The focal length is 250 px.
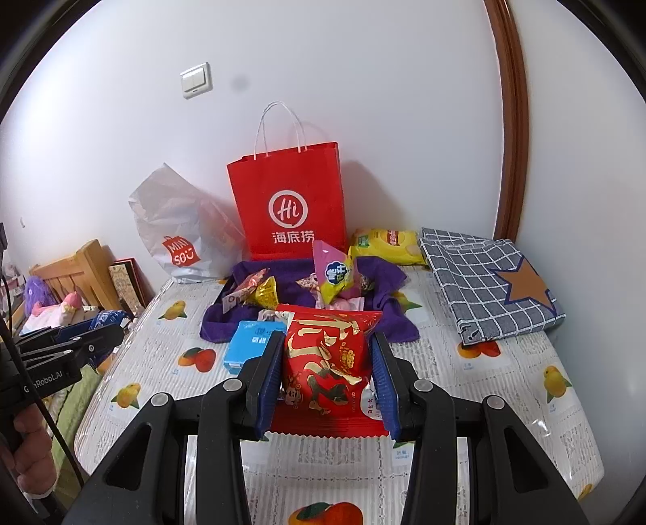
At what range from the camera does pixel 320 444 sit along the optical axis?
259 millimetres

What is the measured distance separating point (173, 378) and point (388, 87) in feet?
2.450

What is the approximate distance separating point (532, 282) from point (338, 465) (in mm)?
513

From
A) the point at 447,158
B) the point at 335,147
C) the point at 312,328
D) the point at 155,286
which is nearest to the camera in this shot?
the point at 312,328

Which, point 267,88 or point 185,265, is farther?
point 185,265

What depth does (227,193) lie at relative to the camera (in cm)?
60.7

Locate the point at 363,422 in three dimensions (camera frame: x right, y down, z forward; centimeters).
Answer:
(1.5, 6.2, 9.1)

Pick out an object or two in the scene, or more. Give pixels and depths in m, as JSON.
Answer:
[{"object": "red snack packet", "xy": [327, 355], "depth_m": 0.101}]

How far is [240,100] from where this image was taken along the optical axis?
1.541 ft

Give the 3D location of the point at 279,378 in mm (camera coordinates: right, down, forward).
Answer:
(-20, 43, 96)

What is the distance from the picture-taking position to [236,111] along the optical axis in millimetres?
485

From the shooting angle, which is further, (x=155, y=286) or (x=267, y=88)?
(x=155, y=286)

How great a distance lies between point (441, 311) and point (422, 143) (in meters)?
0.396

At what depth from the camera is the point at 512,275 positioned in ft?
1.466

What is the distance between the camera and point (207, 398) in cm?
6.7

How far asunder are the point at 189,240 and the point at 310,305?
1.043ft

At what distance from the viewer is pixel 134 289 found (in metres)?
0.762

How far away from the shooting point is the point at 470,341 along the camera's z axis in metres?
0.339
